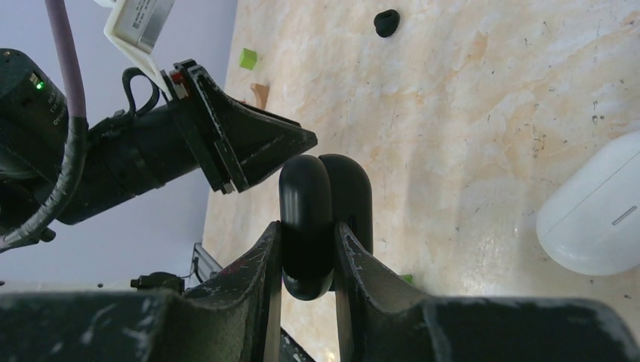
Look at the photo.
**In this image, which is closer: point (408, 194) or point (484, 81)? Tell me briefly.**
Point (484, 81).

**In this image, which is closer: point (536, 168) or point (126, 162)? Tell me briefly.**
Point (536, 168).

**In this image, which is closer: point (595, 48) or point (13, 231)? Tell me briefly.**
Point (595, 48).

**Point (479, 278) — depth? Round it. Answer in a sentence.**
It's about 19 centimeters away.

